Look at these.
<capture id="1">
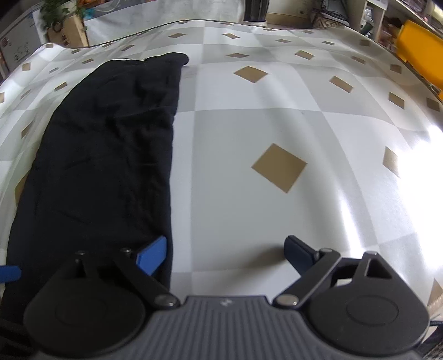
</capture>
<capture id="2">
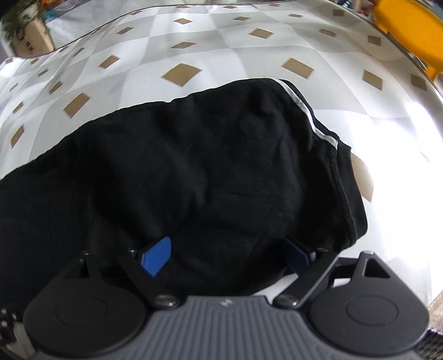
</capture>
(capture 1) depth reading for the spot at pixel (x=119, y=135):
21.3 centimetres
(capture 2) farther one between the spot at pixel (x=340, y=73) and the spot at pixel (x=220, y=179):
The spot at pixel (x=340, y=73)
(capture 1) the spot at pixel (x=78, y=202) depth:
17.0 centimetres
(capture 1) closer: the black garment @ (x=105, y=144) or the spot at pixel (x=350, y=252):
The spot at pixel (x=350, y=252)
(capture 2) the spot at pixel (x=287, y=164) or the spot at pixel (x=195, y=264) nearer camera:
The spot at pixel (x=195, y=264)
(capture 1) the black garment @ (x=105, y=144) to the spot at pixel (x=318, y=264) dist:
23.9 centimetres
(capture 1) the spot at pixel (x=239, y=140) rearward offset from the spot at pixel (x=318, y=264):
13.7 centimetres
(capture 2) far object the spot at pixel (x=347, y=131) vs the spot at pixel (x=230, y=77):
The spot at pixel (x=230, y=77)
